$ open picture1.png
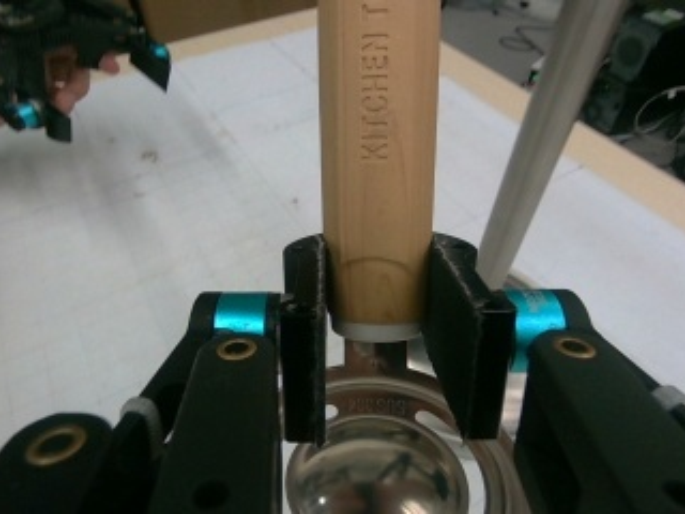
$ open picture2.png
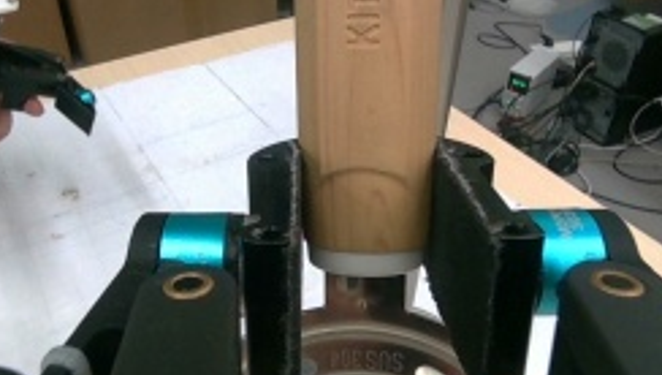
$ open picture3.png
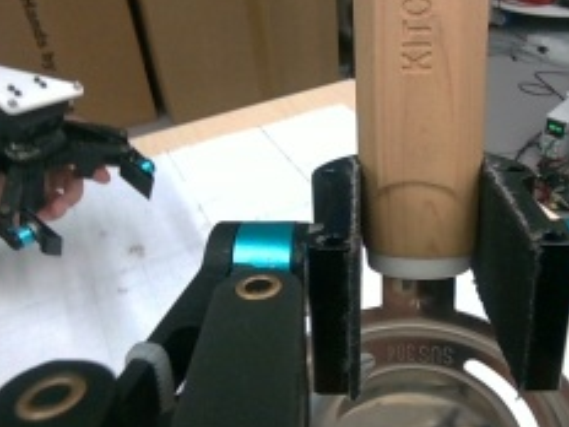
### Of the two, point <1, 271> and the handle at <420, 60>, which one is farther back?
The farther one is point <1, 271>.

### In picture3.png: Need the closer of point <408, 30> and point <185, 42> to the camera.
Point <408, 30> is the nearer one.

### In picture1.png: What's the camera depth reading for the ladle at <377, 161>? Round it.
That's 3in.

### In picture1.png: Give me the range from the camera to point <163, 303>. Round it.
It's about 13in away.

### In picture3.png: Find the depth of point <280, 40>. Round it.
About 87in.

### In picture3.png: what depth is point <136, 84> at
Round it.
Estimated at 87in.

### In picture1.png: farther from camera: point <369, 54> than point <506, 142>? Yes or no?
no

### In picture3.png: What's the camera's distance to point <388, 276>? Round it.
It's 4in away.

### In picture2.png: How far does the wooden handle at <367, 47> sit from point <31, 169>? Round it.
Approximately 21in.

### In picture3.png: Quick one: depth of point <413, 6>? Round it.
About 3in.

